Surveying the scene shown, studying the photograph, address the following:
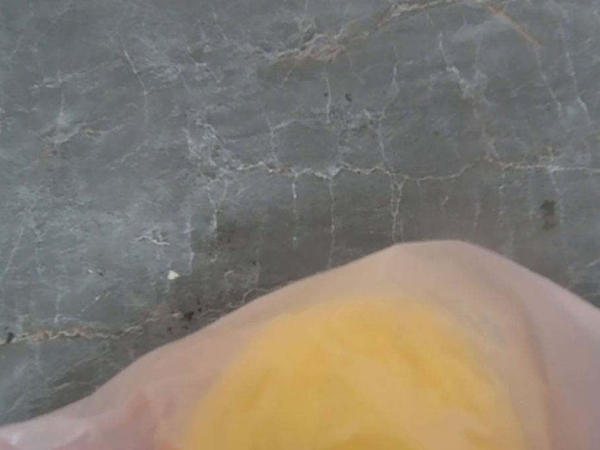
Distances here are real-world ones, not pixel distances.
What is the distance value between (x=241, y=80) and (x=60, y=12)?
6.8cm

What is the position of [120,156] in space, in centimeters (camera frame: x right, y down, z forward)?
(-5.5, -1.9, 15.4)

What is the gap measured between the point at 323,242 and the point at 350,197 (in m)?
0.016

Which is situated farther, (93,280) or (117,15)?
(117,15)

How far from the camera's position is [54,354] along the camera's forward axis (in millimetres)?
139

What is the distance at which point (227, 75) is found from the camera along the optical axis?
157 mm

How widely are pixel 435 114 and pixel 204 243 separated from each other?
0.266 feet

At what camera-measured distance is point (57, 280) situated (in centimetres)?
14.5

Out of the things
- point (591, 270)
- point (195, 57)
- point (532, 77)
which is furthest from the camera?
point (195, 57)

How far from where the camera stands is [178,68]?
0.527 feet

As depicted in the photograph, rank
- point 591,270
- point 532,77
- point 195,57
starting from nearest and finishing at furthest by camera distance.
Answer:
1. point 591,270
2. point 532,77
3. point 195,57

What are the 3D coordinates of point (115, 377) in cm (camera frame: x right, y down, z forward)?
(-5.0, 4.0, 12.9)

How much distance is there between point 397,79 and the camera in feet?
0.482

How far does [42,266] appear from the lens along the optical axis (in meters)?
0.148

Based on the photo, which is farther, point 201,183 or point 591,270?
point 201,183

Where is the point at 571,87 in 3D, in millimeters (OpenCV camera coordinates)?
(87, -41, 137)

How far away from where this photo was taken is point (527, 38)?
0.473 feet

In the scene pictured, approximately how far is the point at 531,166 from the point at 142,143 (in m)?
0.122

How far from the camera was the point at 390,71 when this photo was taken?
148 millimetres

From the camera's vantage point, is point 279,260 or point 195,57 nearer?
point 279,260

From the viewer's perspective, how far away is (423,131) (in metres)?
0.140

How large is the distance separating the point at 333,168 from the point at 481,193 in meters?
0.046

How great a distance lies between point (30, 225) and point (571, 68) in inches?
6.94
